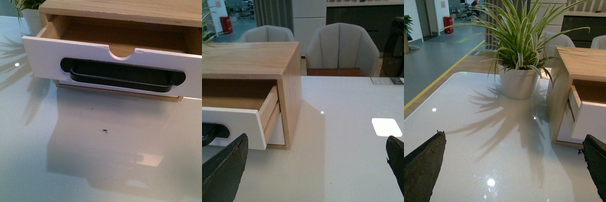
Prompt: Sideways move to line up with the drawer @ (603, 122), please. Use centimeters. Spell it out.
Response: Right: eighteen centimetres

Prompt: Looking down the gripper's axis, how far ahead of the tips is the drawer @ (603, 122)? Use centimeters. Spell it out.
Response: Sixteen centimetres

